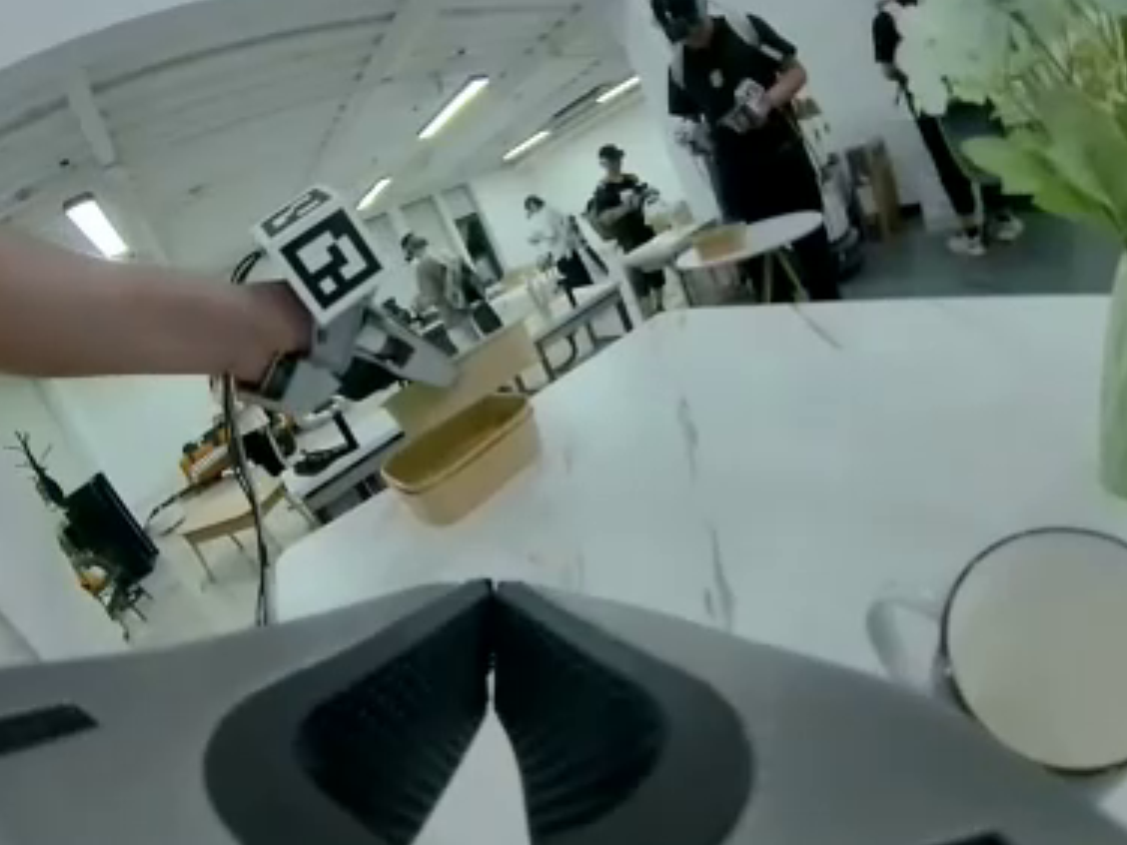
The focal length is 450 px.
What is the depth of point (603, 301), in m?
2.476
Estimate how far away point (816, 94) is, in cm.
277.9
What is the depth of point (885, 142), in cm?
255.5
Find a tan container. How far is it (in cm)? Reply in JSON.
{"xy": [430, 480], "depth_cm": 41.6}
